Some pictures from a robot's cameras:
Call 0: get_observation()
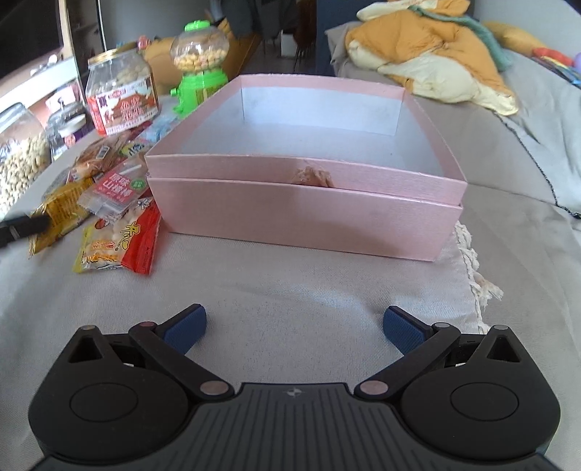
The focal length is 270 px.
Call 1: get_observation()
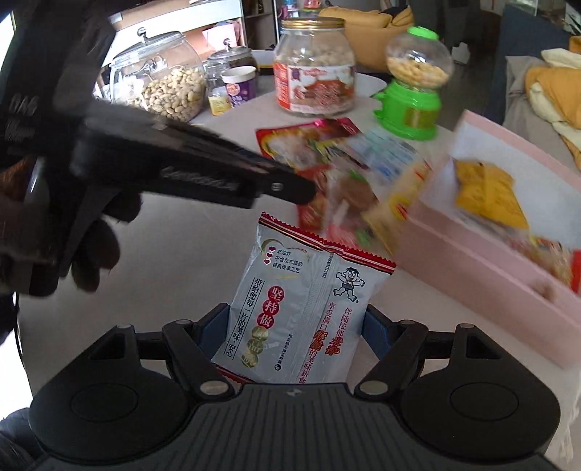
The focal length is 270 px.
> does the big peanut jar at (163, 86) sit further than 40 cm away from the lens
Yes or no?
Yes
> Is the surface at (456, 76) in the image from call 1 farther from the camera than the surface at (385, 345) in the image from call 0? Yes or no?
Yes
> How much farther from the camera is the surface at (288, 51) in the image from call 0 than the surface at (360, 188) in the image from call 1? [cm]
273.3
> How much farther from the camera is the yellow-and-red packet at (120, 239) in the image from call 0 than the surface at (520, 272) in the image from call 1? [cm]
4.2
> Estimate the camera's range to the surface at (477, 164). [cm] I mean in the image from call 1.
24.1
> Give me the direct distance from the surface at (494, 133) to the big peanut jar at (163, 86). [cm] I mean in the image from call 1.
72.6
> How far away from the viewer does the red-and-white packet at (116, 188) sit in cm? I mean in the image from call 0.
19.0
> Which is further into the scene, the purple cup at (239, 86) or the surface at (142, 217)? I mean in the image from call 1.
purple cup at (239, 86)
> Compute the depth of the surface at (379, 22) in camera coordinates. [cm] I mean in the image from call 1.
105.3
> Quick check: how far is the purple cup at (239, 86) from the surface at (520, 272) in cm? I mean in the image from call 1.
61.1
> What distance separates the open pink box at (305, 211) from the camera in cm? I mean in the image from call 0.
15.5
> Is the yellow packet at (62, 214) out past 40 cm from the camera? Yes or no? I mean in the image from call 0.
No
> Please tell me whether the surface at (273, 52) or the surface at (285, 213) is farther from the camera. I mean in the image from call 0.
surface at (273, 52)
